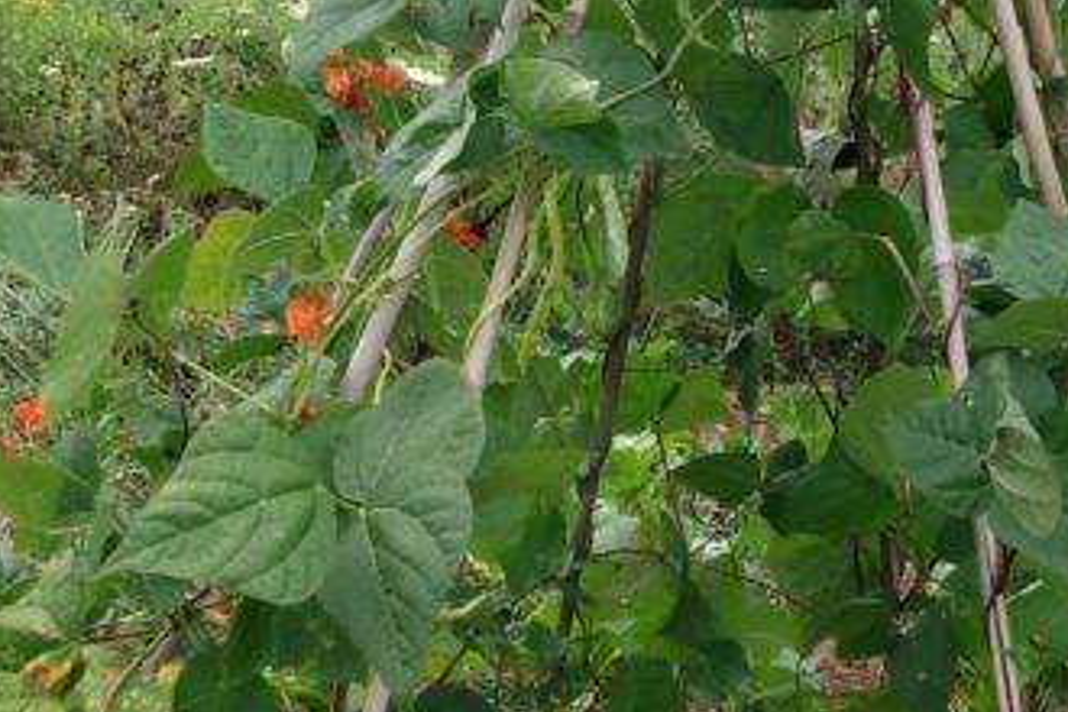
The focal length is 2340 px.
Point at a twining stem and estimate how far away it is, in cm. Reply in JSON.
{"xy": [610, 399], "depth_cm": 222.3}
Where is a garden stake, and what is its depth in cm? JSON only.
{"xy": [1011, 658], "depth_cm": 206.7}
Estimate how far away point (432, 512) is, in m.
1.823
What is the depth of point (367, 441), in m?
1.840
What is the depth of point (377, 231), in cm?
192.7
